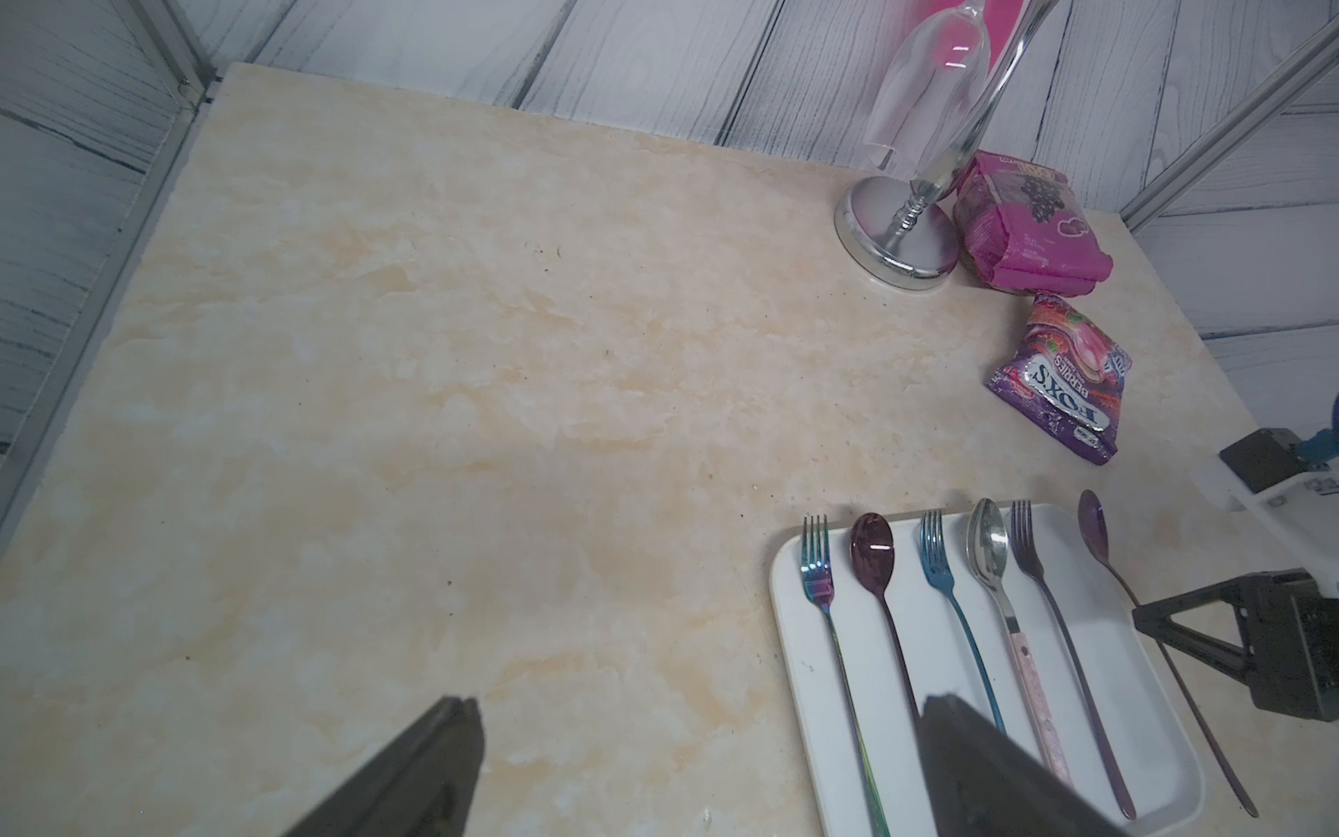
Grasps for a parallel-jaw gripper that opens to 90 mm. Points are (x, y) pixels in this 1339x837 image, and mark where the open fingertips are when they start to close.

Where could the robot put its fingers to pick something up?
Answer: [[833, 556], [898, 565]]

